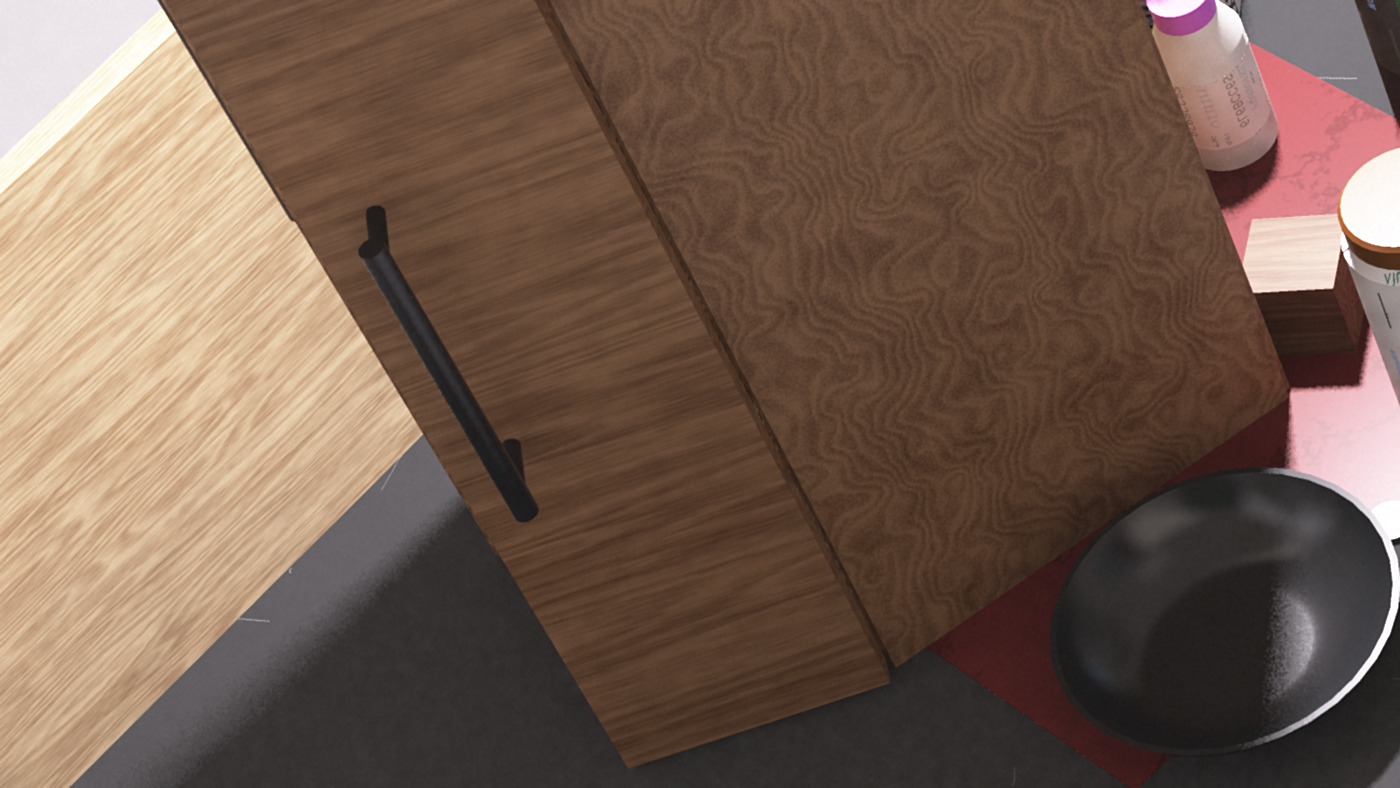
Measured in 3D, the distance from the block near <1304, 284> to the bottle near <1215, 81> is 0.4 ft.
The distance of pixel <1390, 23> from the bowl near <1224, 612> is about 1.0 ft.
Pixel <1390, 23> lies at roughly 6.9 ft from the camera.
